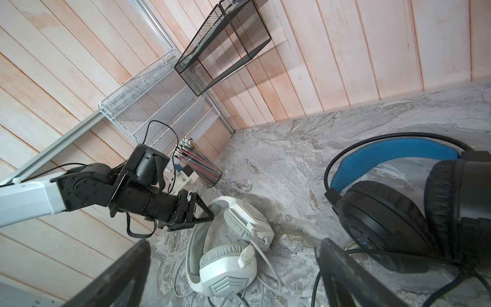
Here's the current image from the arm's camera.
in-plane offset from the tool axis to the white headphones - left 2 centimetres / down 20 centimetres
the black headset distance from fingertips - 18 centimetres
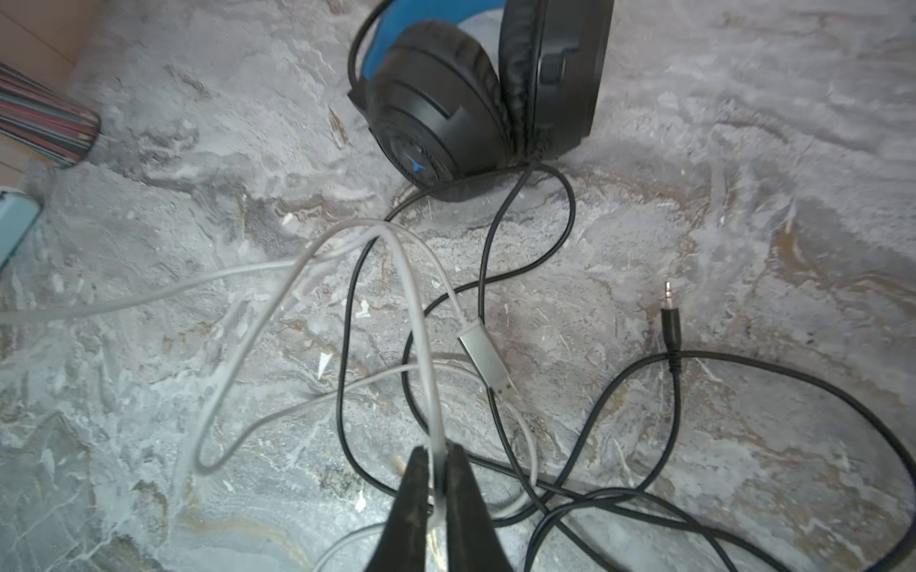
in-plane offset from the tool axis to the black headset - right 1 centimetre / up 8 centimetres
